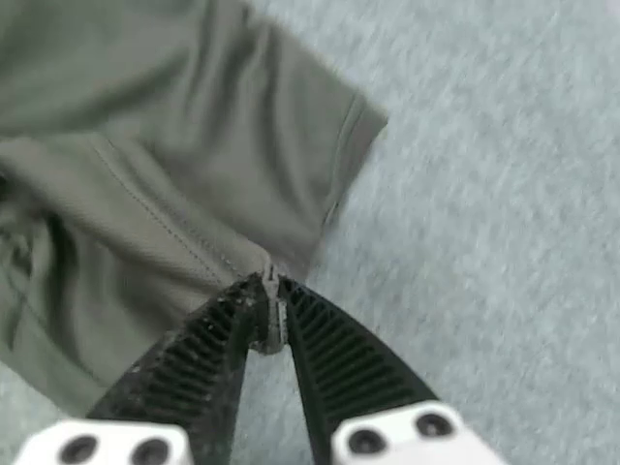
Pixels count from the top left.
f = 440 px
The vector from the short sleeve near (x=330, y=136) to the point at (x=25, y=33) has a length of 6 inches.
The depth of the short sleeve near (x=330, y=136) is 10 inches.
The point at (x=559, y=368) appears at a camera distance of 13 inches.
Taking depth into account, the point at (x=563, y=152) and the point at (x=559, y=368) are 6 inches apart.
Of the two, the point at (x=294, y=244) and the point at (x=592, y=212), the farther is the point at (x=592, y=212).
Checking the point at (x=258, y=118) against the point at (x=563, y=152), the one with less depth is the point at (x=258, y=118).
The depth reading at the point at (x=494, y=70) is 12 inches.
